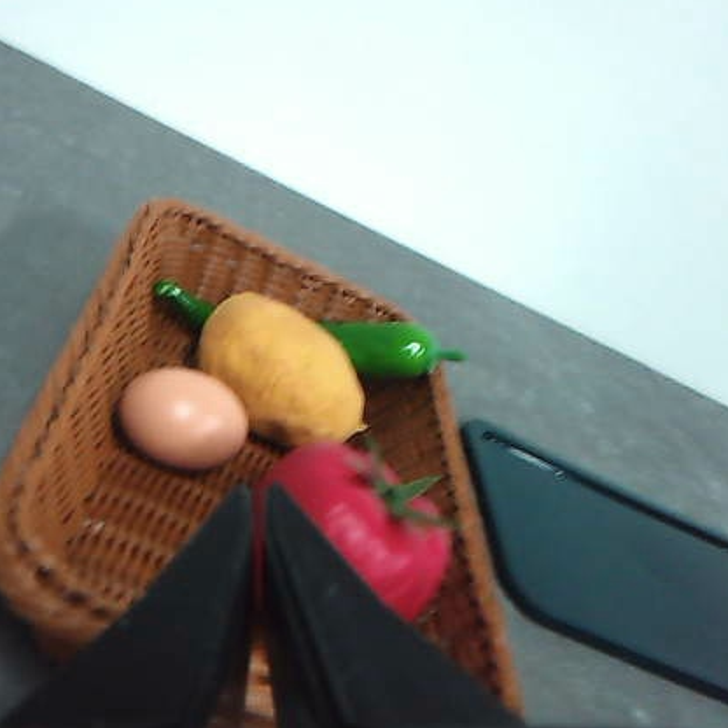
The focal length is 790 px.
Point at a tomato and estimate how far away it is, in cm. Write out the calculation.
Position in the image: (377, 543)
Opposite edges: (270, 470), (447, 565)
Apparent size = sqrt((447 - 270)**2 + (565 - 470)**2) = 201 px
Physical size ~ 7.6 cm
Depth = focal length * physical size / apparent size = 790 * 7.6 / 201 = 29.9 cm
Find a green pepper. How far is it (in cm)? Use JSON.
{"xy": [385, 349], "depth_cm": 43.9}
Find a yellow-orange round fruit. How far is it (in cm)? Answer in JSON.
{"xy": [279, 366], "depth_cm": 37.9}
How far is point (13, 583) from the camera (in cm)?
22.4
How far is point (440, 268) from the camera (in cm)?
79.6
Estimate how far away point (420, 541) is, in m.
0.296
